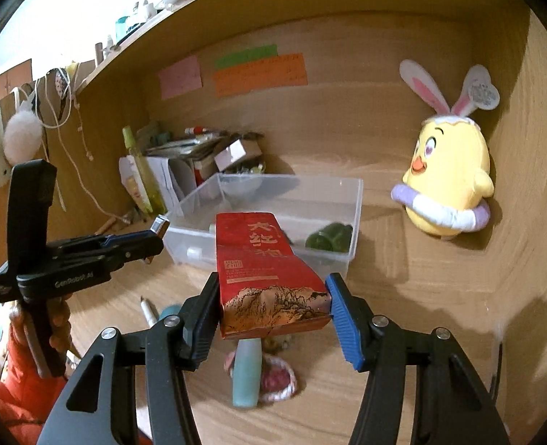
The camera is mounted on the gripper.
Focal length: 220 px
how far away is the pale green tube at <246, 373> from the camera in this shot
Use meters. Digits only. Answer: 0.162
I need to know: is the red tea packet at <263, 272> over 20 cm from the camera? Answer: no
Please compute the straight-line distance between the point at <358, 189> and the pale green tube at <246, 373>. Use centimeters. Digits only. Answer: 25.3
